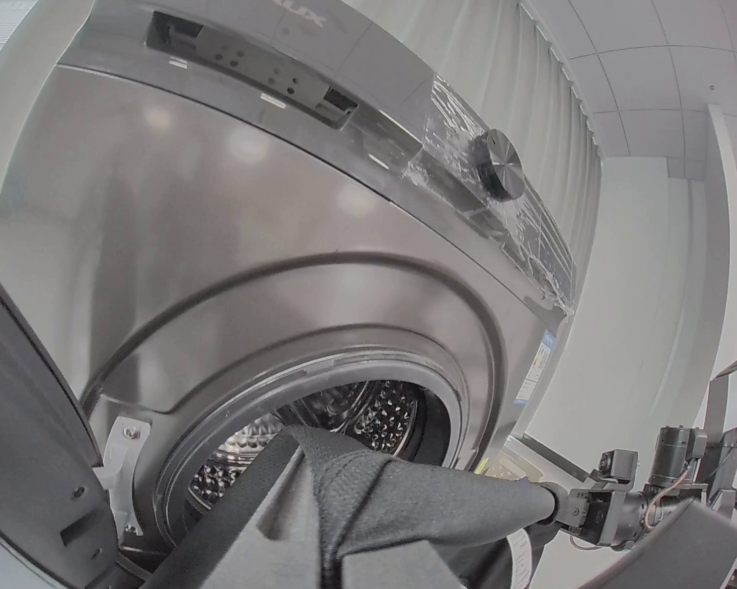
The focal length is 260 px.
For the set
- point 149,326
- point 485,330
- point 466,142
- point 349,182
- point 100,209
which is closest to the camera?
point 100,209

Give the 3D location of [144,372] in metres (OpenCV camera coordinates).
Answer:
(-0.127, 0.045, 0.112)

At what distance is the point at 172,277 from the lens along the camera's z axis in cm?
11.0

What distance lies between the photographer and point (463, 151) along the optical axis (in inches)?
7.15

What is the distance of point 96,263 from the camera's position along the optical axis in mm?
86

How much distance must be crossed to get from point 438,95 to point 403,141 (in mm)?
65

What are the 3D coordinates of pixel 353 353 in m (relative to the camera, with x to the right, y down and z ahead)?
(-0.010, 0.042, 0.181)

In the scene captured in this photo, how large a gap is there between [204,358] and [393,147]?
0.568 feet

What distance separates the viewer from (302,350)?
163mm

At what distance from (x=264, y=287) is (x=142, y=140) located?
102 millimetres

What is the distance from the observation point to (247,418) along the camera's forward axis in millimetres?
146

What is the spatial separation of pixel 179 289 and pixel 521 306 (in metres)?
0.32

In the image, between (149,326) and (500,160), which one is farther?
(500,160)

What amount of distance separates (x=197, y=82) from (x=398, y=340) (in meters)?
0.21

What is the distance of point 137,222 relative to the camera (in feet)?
0.31

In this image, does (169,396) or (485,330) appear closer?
(169,396)

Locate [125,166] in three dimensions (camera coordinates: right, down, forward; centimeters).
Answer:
(-11.3, -6.4, 8.4)

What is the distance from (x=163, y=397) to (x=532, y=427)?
274.3cm

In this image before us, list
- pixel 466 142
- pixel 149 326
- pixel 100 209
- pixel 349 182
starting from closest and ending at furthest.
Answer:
pixel 100 209 < pixel 149 326 < pixel 349 182 < pixel 466 142

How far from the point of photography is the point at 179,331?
12.0 cm

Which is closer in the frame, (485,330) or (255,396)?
(255,396)

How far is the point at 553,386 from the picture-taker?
202.7 cm

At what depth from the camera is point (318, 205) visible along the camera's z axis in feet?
0.46
